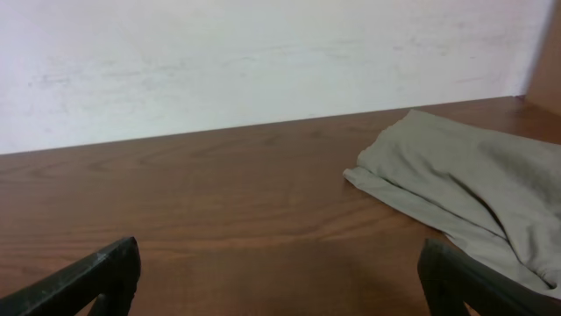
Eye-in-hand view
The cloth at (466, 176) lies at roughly 14.3 inches from the camera.
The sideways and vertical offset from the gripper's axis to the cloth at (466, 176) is 9.5 inches to the right and 4.0 inches down.
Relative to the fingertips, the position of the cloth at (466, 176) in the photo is higher.
